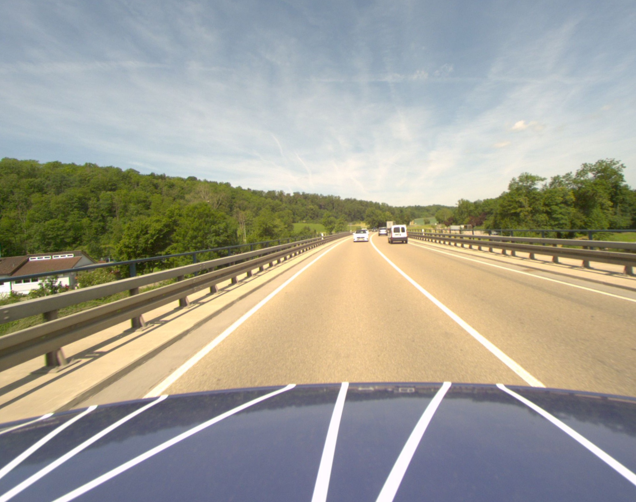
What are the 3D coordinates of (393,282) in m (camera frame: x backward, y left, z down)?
(-9.05, -2.30, 0.96)

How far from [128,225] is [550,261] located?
74.2m

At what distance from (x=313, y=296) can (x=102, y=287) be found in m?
48.9

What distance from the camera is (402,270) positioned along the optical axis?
11.2m

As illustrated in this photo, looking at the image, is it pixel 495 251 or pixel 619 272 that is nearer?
pixel 619 272

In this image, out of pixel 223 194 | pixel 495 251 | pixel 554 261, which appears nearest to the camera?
pixel 554 261

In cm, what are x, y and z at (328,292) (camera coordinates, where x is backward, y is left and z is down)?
(-820, -31, 110)

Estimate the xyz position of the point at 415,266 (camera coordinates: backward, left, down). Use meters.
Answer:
(-12.34, -4.12, 0.66)

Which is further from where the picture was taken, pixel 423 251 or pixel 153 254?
pixel 153 254

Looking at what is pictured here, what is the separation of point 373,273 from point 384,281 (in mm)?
1877

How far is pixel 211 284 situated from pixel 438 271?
7.74 metres

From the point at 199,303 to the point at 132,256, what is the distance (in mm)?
67287

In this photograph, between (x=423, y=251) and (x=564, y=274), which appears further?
(x=423, y=251)

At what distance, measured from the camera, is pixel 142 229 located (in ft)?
215

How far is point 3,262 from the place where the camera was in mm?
61660

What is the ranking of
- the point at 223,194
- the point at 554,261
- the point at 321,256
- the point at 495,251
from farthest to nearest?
the point at 223,194
the point at 321,256
the point at 495,251
the point at 554,261

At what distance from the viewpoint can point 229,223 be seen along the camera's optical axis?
160 feet

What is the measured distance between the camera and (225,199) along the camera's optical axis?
72378 mm

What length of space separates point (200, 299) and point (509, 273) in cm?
945

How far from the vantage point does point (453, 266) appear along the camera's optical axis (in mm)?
11772

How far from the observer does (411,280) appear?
9327 mm

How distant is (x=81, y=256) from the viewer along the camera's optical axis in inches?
2519

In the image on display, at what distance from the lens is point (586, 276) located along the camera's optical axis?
776 centimetres
